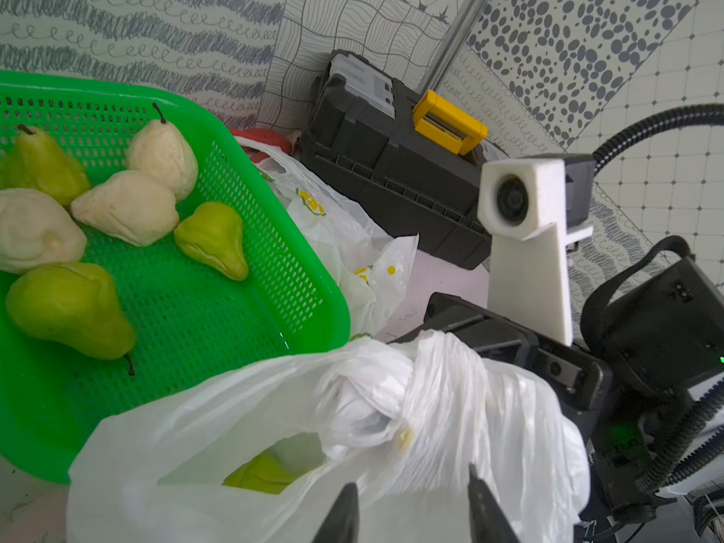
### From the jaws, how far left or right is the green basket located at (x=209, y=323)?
23.0 cm to the left

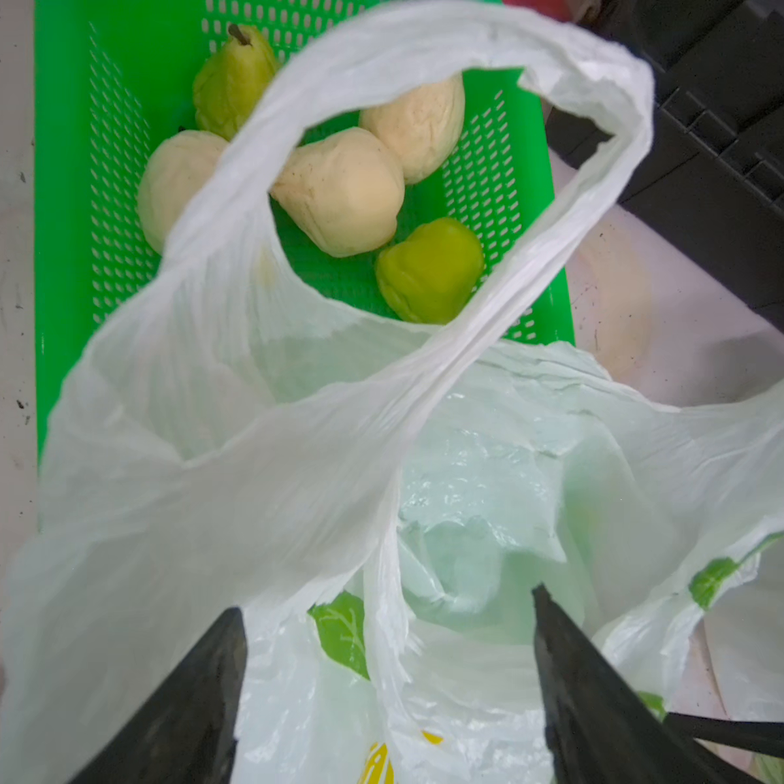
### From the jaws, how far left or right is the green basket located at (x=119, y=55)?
15.0 cm to the left

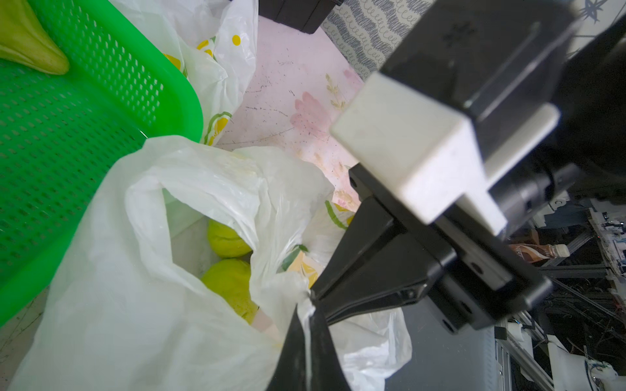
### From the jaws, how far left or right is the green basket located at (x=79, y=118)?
25.4 cm to the left

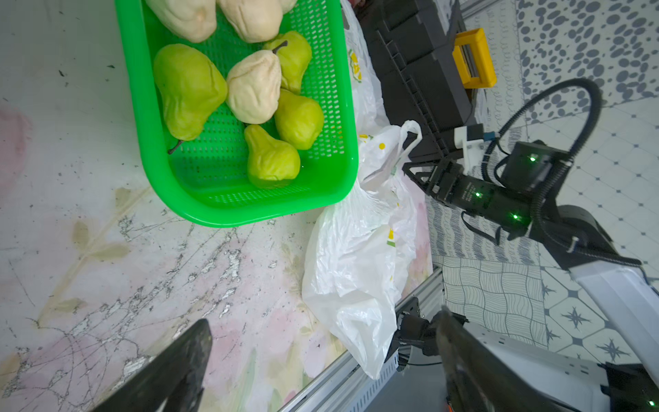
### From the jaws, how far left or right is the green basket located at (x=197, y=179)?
15.9 cm to the left

